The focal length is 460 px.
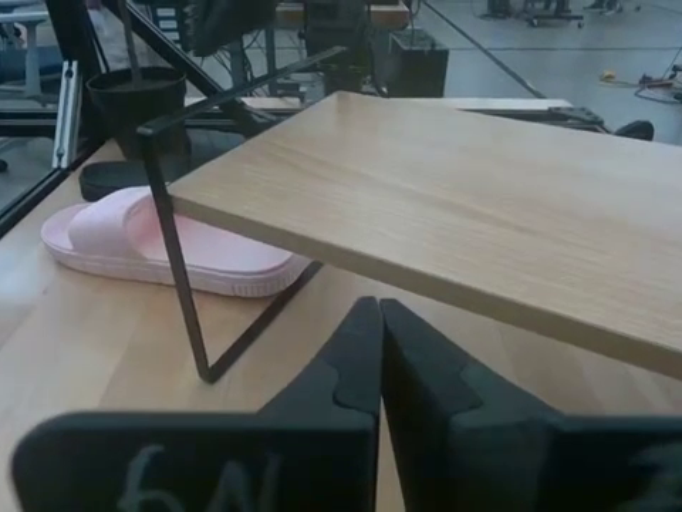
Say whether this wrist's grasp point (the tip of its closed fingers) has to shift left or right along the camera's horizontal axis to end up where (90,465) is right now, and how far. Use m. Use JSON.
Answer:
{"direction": "left", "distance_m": 0.028}

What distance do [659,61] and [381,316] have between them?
15.784 ft

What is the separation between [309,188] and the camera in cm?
23.9

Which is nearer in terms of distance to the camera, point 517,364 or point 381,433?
point 381,433

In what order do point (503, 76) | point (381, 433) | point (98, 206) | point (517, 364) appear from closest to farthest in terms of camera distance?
1. point (381, 433)
2. point (517, 364)
3. point (98, 206)
4. point (503, 76)

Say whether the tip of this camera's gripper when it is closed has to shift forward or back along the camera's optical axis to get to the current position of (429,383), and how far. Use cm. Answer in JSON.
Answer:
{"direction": "back", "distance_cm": 4.0}

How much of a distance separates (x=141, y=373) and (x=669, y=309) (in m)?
0.306

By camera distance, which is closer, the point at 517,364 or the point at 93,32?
the point at 517,364

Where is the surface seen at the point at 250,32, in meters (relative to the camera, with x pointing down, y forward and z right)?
(-0.183, 0.377, -0.074)

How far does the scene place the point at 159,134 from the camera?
0.215m

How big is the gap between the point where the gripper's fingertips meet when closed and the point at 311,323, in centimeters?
26.0

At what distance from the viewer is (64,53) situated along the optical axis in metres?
0.628

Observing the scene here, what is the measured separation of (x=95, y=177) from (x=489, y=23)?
510.2cm

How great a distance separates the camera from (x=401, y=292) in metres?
0.398

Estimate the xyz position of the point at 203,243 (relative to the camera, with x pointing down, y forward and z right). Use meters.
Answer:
(-0.011, 0.407, -0.121)

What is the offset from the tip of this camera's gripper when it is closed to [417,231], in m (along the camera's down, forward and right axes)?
(-0.030, 0.098, 0.025)

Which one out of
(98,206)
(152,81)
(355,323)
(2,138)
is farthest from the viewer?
(2,138)

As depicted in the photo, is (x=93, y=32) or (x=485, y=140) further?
(x=93, y=32)

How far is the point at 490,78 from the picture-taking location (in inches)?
139.31

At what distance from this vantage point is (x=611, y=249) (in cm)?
19.7

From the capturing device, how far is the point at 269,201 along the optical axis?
0.229 metres

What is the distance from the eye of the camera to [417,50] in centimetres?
232.3

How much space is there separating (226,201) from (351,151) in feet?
0.285

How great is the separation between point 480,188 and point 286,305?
19.9cm

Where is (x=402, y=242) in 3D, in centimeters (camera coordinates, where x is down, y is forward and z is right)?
(-0.6, 19.9, 2.6)

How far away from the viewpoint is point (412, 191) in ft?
0.779
